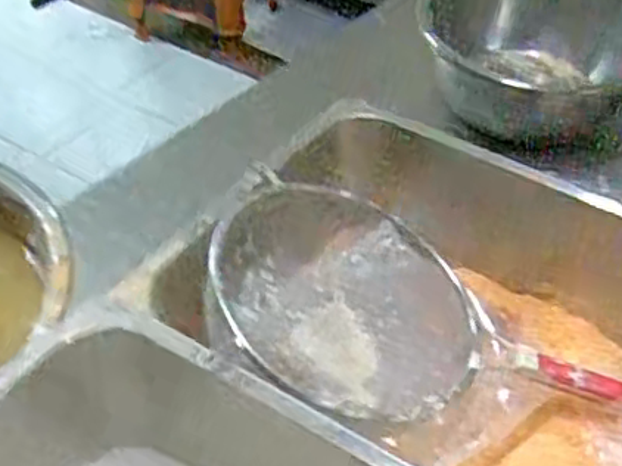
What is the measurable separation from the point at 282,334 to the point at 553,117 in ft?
1.589

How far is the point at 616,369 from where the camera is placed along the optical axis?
2.529 ft

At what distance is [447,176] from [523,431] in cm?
23.0

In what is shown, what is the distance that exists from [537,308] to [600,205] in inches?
4.85

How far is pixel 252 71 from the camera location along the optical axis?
2582 mm

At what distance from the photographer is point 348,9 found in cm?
252.7

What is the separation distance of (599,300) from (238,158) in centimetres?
53.5

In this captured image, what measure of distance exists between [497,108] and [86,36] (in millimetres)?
2064

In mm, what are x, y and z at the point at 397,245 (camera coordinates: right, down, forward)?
(84, 11, 831)

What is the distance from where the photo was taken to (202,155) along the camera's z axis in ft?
3.746

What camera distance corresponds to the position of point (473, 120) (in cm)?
105.1

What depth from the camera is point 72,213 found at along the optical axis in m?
1.163

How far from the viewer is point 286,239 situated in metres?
0.853

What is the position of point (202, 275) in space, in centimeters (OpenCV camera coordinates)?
(-7.9, 3.0, 67.0)

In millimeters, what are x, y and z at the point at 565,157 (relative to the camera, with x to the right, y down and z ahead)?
(320, -95, 1060)

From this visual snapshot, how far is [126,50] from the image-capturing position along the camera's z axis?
2753mm

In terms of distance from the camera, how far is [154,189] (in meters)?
1.162

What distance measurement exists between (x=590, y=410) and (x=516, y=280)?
5.66 inches
